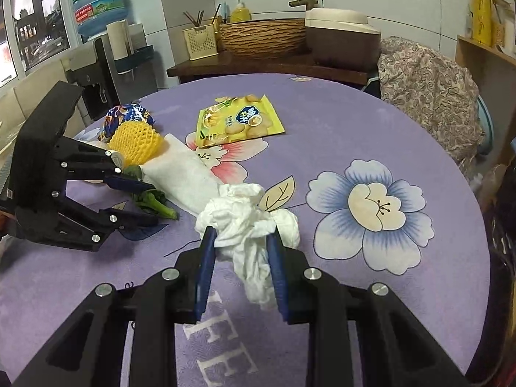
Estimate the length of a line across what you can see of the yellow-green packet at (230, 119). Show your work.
True span ~ 12.5 cm
Opposite edges: (197, 125), (275, 111)
Span in pixels = sqrt((275 - 197)**2 + (125 - 111)**2) = 79 px
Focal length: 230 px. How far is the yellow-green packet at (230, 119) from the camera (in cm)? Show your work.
Distance = focal length * true span / span in pixels = 230 * 12.5 / 79 = 36.4 cm
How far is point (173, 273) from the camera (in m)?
0.074
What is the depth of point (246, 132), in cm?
31.3
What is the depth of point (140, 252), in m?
0.194
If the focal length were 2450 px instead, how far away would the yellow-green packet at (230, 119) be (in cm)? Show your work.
Distance = focal length * true span / span in pixels = 2450 * 12.5 / 79 = 387.7 cm
